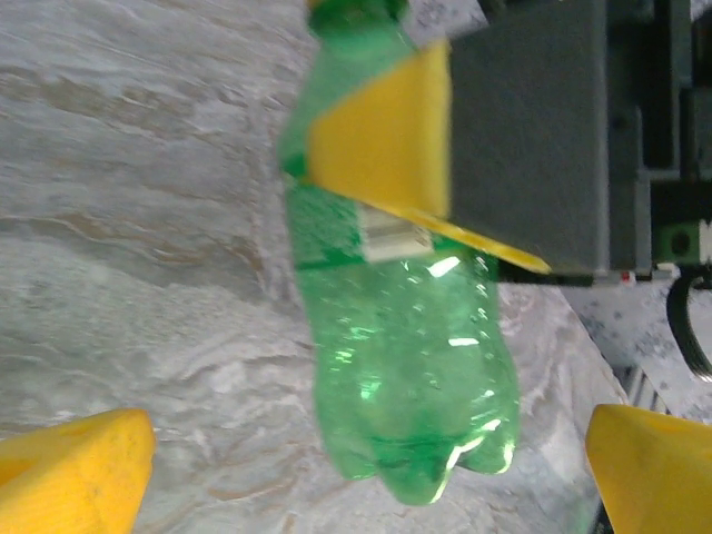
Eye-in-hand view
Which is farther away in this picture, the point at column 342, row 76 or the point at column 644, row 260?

The point at column 342, row 76

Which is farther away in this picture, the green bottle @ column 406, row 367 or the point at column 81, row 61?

The point at column 81, row 61

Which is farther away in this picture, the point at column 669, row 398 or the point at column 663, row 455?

The point at column 669, row 398

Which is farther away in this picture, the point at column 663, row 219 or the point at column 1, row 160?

The point at column 1, row 160

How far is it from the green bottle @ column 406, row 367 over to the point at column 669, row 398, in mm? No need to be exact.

664 millimeters

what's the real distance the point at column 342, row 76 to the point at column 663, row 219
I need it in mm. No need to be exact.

91 millimeters

